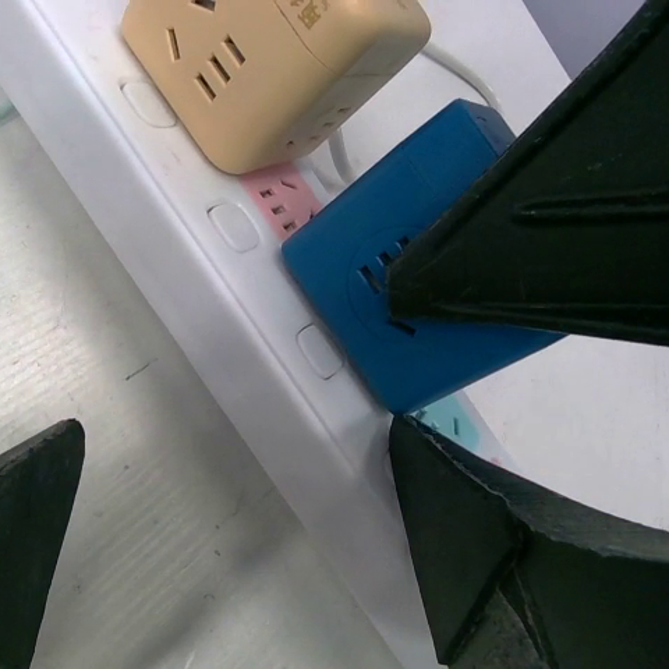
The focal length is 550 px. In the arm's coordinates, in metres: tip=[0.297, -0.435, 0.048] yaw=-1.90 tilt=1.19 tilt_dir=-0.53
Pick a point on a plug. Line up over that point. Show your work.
Plug: pixel (259, 75)
Spot straight below the gripper: (236, 428)
Error right in the image ≈ -0.013 m (measured parallel to the ground, though from here the point appears right of the landing spot)
Error up in the image ≈ 0.079 m
Image right, in the arm's axes = (cos(yaw), sin(yaw)) = (cos(-1.90), sin(-1.90)) = (-0.323, -0.946)
Image up, in the arm's axes = (-sin(yaw), cos(yaw)) = (0.946, -0.323)
Move = error right * image right + error up * image up = -0.013 * (-0.323, -0.946) + 0.079 * (0.946, -0.323) = (0.079, -0.013) m
Goal = tip + move = (0.297, -0.435) + (0.079, -0.013) = (0.376, -0.448) m
Distance to move = sqrt(0.079^2 + (-0.013)^2) = 0.080 m
Lined up already (within 0.02 m)? 0.080 >= 0.02, so no
